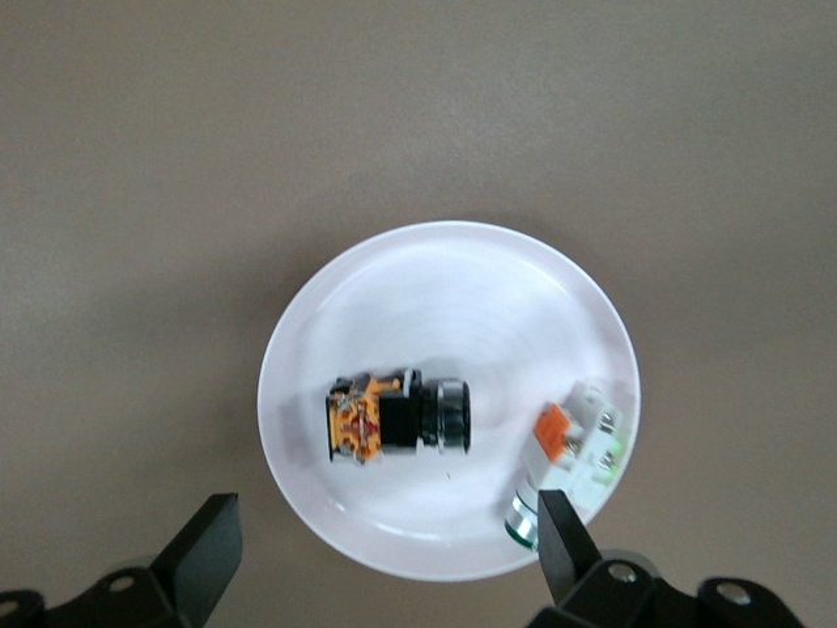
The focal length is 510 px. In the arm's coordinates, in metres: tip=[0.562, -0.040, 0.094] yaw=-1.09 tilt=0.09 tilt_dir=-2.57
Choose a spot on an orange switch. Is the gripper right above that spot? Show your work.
Orange switch: pixel (391, 415)
Going straight down, the gripper lands at: (394, 416)
Gap right in the image ≈ -0.002 m
Gap up in the image ≈ 0.000 m
Image right, in the arm's axes = (cos(yaw), sin(yaw)) = (cos(-1.09), sin(-1.09)) = (0.462, -0.887)
Image up, in the arm's axes = (-sin(yaw), cos(yaw)) = (0.887, 0.462)
Move = gap right × image right + gap up × image up = -0.002 × (0.462, -0.887) + 0.000 × (0.887, 0.462) = (-0.001, 0.002) m
Goal = tip + move = (0.562, -0.040) + (-0.001, 0.002) = (0.561, -0.038) m
Length of the move = √((-0.001)² + 0.002²) = 0.002 m
Lined up (within 0.02 m)? 0.002 < 0.02, so yes
